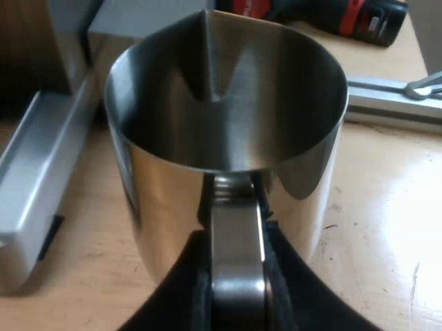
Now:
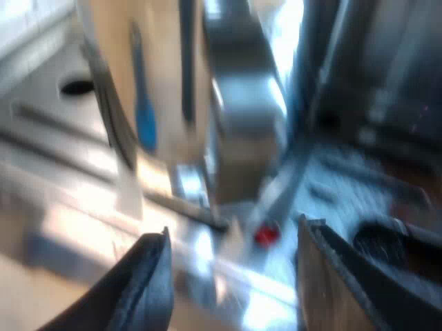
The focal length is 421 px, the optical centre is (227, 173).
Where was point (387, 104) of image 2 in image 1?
out of view
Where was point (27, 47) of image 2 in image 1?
out of view
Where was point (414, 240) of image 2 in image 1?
out of view
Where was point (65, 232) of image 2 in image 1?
out of view
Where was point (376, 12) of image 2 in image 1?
out of view
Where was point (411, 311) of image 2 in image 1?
on the gripper
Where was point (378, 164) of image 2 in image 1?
out of view
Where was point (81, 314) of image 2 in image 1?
on the gripper
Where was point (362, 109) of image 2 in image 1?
out of view
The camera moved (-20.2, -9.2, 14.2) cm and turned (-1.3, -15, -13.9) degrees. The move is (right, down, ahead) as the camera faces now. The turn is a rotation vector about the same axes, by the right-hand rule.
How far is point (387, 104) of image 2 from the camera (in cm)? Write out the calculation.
Match in image 1: out of view, so can't triangulate
Depth ≈ 20.3 cm
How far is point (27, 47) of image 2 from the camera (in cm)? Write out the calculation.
Match in image 1: out of view, so can't triangulate
Depth ≈ 22.3 cm
